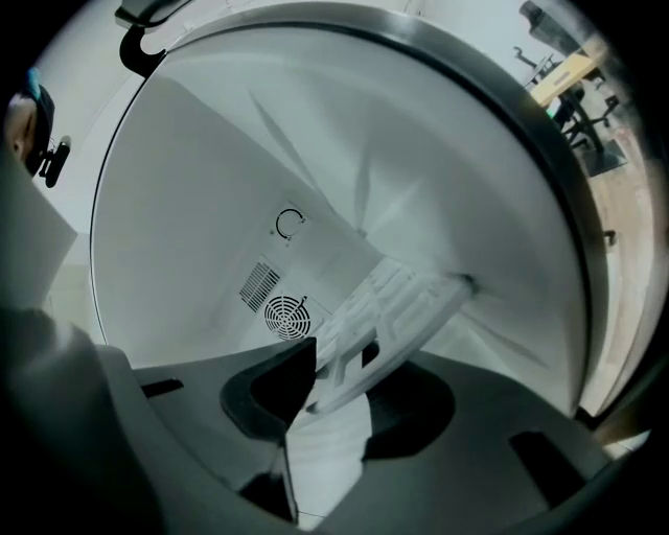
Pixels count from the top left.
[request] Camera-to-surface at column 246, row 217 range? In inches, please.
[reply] 7.7 in.
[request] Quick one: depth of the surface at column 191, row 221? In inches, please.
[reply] 5.0 in.
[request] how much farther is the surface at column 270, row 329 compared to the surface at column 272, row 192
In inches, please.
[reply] 2.2 in.
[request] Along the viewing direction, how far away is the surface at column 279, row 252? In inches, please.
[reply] 9.3 in.
